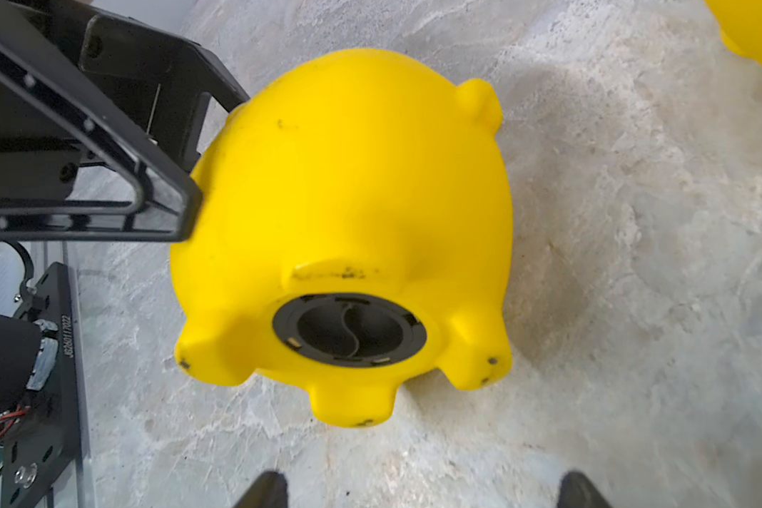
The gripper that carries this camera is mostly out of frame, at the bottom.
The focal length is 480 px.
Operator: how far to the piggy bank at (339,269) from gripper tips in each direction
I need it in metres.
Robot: 0.021 metres to the left, 0.030 metres up and 0.032 metres forward
